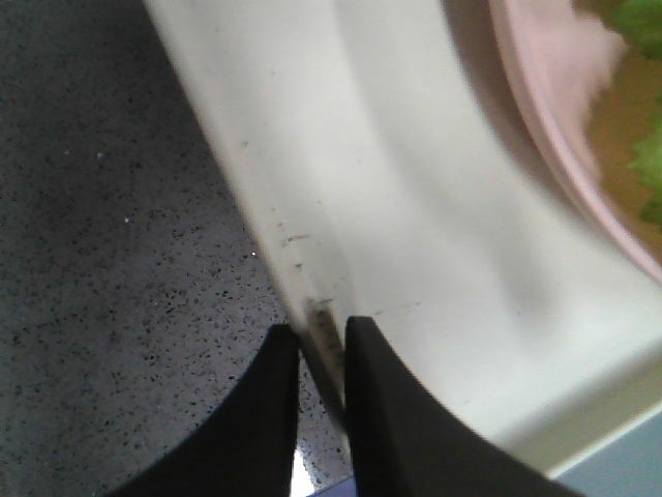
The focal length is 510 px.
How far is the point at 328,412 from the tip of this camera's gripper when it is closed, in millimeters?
23

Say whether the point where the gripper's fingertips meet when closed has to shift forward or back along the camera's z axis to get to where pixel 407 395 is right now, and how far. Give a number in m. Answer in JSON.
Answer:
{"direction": "back", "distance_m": 0.037}

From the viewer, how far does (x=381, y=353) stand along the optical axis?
9.7 centimetres

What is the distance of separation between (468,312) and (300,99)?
73mm

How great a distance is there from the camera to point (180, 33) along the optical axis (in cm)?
12.4

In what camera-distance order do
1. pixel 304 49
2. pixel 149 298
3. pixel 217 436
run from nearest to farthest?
pixel 217 436 < pixel 304 49 < pixel 149 298

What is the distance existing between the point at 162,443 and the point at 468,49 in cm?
23.1

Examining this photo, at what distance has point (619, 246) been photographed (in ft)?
0.421

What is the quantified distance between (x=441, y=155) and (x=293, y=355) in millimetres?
68

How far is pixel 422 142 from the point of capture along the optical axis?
0.134m

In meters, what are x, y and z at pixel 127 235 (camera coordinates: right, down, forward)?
(-0.101, 0.005, 0.268)

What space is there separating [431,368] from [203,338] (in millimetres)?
157

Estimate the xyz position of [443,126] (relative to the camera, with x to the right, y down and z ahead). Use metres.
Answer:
(0.032, -0.026, 0.134)

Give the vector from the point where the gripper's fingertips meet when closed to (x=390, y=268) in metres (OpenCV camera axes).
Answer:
(0.019, -0.019, 0.016)

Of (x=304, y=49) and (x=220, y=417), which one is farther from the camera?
(x=304, y=49)

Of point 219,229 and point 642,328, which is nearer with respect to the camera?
point 642,328

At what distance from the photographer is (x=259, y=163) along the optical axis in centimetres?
13.0

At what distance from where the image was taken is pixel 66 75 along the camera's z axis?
0.895 ft

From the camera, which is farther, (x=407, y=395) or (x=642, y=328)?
(x=642, y=328)

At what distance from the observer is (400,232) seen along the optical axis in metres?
0.136

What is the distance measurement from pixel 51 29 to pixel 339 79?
0.219 m

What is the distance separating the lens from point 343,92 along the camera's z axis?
0.130 metres

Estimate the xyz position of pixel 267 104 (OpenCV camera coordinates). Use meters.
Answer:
(-0.013, -0.031, 0.129)

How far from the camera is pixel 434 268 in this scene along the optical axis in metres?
0.138

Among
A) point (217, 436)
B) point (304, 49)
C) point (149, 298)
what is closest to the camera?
point (217, 436)

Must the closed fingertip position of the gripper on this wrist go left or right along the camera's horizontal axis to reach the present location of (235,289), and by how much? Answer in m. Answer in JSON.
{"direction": "left", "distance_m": 0.045}
